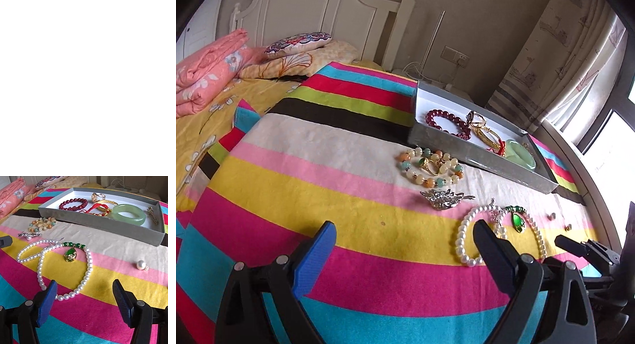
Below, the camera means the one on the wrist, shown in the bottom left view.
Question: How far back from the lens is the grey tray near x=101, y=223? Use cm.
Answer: 18.9 cm.

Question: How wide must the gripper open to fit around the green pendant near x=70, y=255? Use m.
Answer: 0.022 m.

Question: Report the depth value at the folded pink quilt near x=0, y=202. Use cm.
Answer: 70.0 cm.

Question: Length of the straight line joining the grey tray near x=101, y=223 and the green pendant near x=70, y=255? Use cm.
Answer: 8.1 cm.

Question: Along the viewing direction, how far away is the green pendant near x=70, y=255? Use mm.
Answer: 162 mm.

